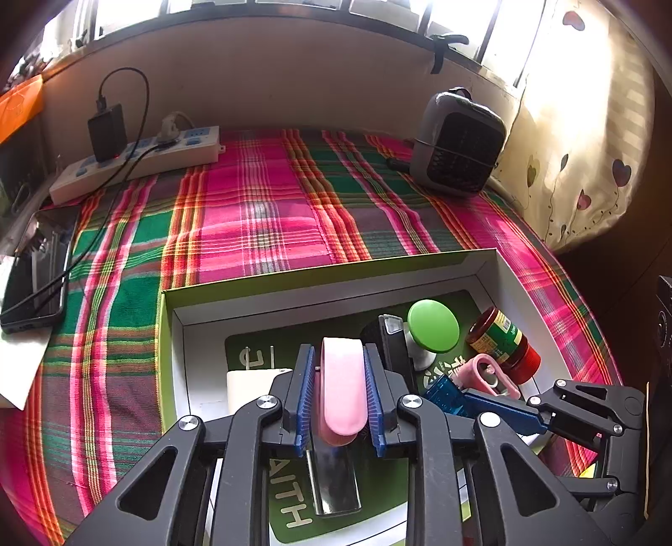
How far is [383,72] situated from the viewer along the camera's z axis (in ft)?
1.032

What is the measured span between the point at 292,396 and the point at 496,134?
13.66 inches

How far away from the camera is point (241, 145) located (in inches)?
11.62

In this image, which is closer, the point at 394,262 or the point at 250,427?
the point at 250,427

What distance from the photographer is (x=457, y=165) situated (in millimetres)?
272

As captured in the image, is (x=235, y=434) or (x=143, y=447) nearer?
(x=235, y=434)

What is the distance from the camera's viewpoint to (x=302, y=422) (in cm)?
7.3

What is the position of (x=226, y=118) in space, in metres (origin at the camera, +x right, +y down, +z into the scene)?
(-0.171, -0.262, 0.317)

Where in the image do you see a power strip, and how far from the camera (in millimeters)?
(139,161), 208 millimeters

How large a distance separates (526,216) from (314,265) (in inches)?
20.35

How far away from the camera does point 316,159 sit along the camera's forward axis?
298 millimetres

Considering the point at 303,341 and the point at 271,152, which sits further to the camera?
the point at 271,152

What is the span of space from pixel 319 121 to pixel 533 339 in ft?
1.389

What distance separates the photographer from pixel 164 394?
0.273 ft

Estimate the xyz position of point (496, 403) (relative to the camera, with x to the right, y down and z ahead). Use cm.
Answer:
(8.6, 6.3, 10.9)

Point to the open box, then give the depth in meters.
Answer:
(293, 279), 0.135 meters

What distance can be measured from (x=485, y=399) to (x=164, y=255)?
0.231 m

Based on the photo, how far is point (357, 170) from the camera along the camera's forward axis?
0.300 meters

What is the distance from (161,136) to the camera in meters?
0.230
